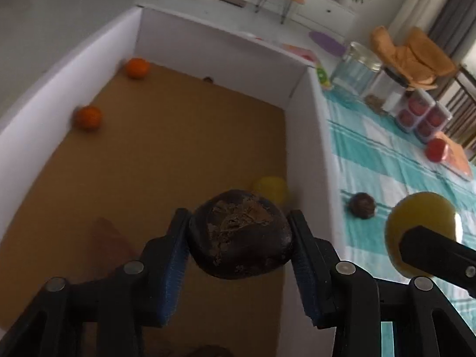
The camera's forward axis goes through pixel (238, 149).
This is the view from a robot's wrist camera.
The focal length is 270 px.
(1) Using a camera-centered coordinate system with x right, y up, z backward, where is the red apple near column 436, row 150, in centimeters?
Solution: (52.0, -0.9, -56.7)
